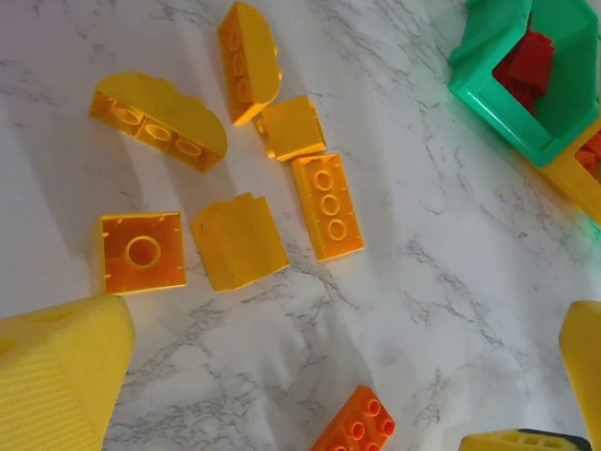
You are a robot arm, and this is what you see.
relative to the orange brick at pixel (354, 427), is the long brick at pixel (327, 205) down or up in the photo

up

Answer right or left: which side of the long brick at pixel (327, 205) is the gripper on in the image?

right

